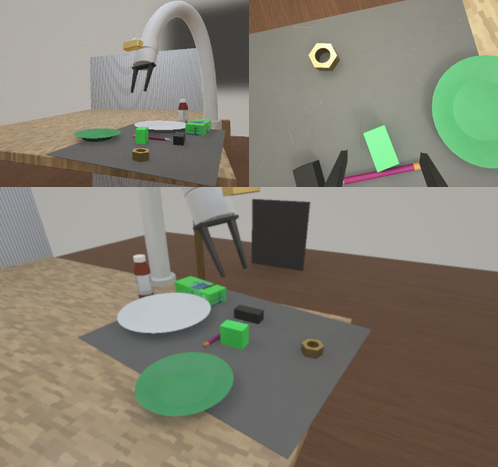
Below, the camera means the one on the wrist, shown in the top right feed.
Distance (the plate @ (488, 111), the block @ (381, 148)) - 7 in
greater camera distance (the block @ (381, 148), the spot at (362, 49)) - the spot at (362, 49)
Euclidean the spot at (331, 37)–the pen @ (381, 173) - 9 in
